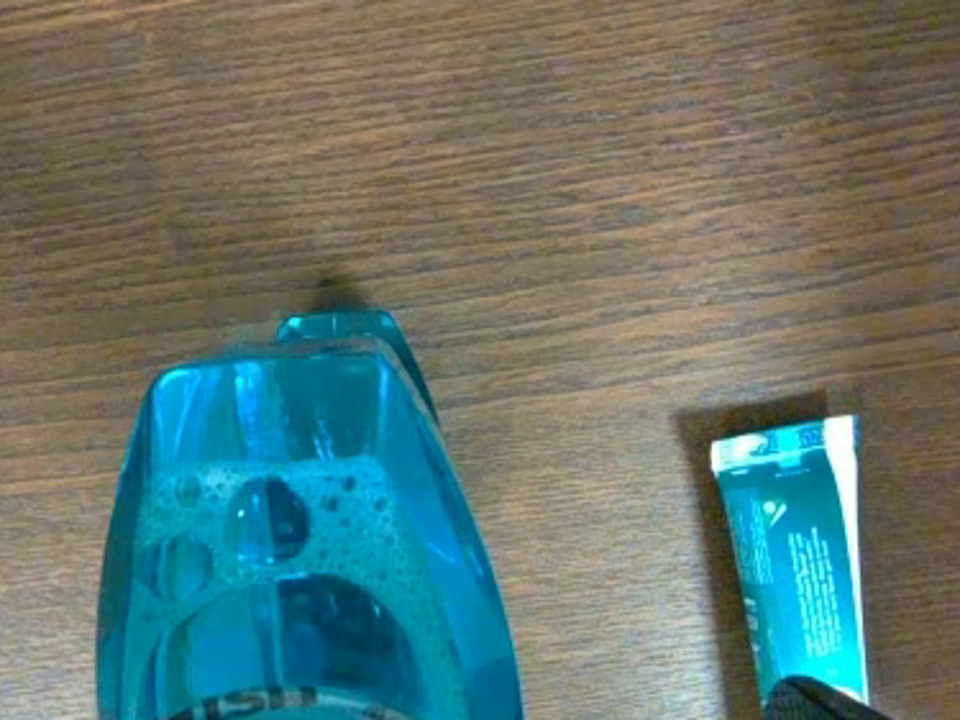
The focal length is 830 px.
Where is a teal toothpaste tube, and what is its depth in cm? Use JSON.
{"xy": [784, 470], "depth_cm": 19.2}
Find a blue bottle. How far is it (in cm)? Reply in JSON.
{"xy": [300, 580], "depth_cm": 10.0}
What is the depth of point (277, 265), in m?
0.194
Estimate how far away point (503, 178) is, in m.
0.190
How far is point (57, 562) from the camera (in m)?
0.207
